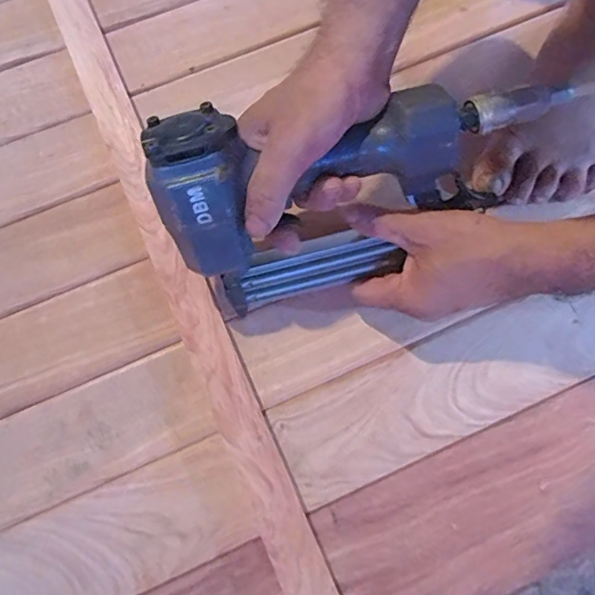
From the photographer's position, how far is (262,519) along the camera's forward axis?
386mm

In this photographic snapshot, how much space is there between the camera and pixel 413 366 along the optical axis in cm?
43.3

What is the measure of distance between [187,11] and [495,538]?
1.728ft

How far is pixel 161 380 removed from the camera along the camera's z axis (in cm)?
40.7

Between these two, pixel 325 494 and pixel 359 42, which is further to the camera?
pixel 325 494

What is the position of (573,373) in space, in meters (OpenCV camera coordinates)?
(0.219, 0.056, 0.451)

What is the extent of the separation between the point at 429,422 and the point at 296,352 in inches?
4.56

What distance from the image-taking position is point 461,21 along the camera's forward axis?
0.490 metres

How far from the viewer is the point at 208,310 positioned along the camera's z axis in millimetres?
397

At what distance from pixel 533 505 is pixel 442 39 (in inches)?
16.25

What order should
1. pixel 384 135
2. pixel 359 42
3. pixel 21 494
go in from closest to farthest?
pixel 359 42 → pixel 384 135 → pixel 21 494

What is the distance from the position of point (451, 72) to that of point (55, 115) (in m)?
0.381

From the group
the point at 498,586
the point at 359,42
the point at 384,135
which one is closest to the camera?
the point at 359,42

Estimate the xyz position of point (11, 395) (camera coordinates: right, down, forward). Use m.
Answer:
(-0.230, 0.077, 0.389)

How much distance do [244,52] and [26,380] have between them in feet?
1.168

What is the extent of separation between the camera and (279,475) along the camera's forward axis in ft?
1.270

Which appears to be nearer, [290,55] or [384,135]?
[384,135]

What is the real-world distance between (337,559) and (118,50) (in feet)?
1.551

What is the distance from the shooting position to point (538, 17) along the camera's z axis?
0.492 metres

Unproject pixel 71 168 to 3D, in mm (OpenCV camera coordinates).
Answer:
(-205, -117, 419)

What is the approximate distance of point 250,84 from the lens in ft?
1.489

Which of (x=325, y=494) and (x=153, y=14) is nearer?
(x=325, y=494)

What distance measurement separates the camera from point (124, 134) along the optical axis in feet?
1.336
